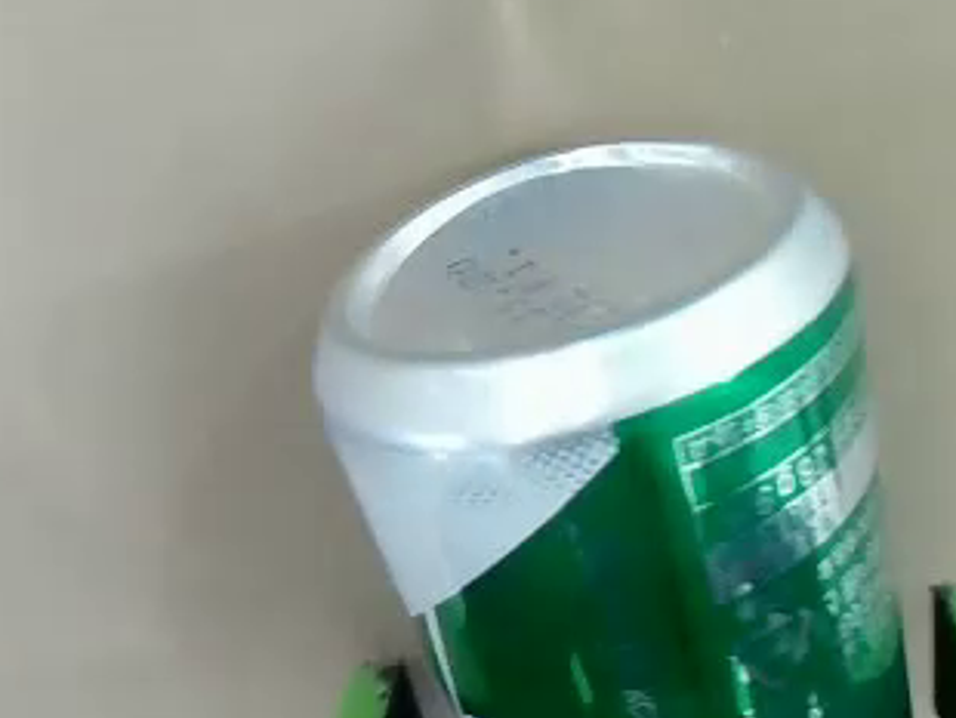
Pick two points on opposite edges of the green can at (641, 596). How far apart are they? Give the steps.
Real size ≈ 4.8 cm
Opposite edges: (421, 628), (882, 562)
Apparent size = sqrt((882 - 421)^2 + (628 - 562)^2) = 466 px
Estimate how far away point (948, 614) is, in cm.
13.8
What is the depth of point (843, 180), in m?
0.12
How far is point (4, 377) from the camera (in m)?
0.11
